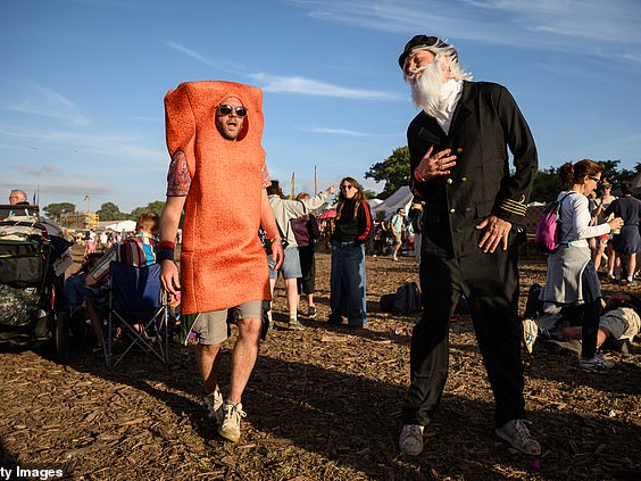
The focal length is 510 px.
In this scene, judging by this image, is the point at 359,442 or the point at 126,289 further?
the point at 126,289

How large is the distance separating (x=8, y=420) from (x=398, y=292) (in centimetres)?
623

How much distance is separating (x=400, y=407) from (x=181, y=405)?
177 centimetres

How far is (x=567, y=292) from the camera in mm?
5034

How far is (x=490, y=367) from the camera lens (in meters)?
3.24

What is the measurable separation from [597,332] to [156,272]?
463 centimetres

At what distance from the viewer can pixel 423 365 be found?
10.8 feet

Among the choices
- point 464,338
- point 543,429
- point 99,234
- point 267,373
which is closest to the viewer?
point 543,429

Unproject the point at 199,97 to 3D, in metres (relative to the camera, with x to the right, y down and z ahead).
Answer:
(-0.79, -0.93, 3.32)

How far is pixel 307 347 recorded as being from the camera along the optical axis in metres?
6.27

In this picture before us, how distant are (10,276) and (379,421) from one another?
14.1 ft

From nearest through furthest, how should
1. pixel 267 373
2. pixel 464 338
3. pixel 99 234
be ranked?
pixel 267 373
pixel 464 338
pixel 99 234

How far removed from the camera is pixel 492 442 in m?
3.28

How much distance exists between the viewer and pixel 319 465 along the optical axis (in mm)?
3051

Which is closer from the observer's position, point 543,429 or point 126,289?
point 543,429

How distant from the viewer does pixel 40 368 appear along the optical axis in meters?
5.36

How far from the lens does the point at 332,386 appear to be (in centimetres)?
463

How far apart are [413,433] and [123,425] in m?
2.11

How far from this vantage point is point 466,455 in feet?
10.2

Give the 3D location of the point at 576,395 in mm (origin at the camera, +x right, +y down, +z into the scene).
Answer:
(2169, 1308, 4318)

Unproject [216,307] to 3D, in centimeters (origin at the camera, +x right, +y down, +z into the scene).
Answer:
(-68, 44, 331)

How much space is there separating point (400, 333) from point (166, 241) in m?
4.52
